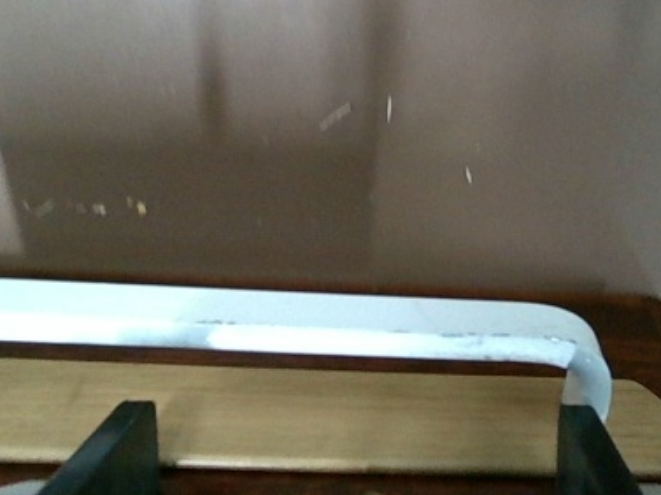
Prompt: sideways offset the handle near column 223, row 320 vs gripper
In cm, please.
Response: Left 3.5 centimetres.

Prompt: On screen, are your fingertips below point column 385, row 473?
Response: No.

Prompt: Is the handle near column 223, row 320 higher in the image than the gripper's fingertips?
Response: Yes.

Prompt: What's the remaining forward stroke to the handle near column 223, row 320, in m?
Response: ~0.008 metres.

